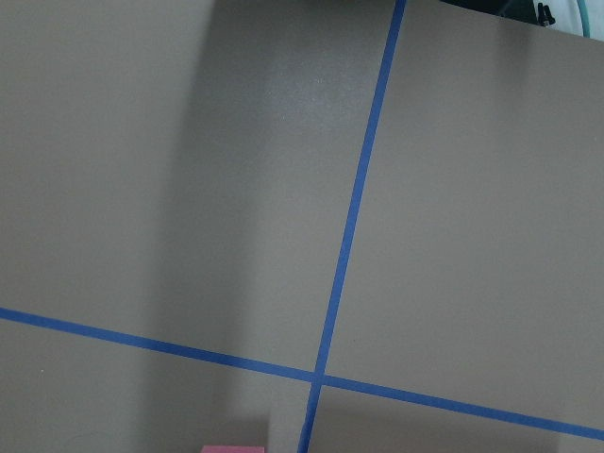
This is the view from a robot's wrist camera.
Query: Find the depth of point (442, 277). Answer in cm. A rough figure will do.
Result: Roughly 44 centimeters.
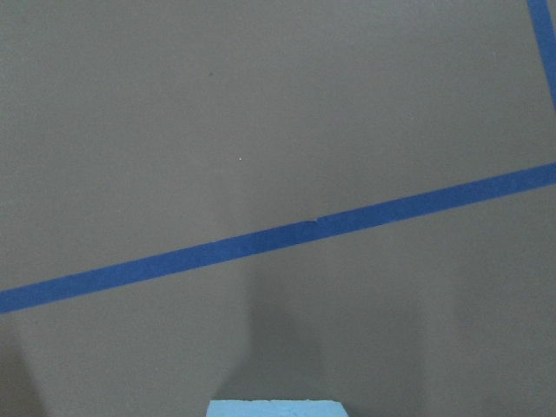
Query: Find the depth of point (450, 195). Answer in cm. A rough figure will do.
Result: Roughly 19 centimeters.
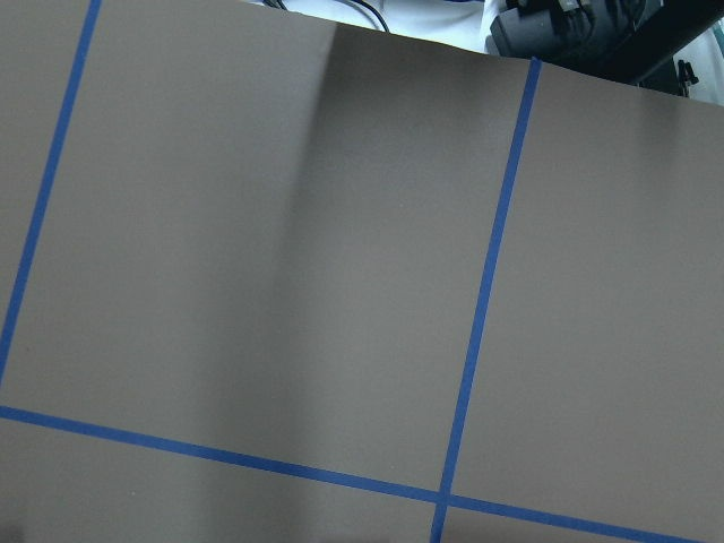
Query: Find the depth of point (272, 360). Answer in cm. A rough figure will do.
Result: Roughly 46 centimeters.
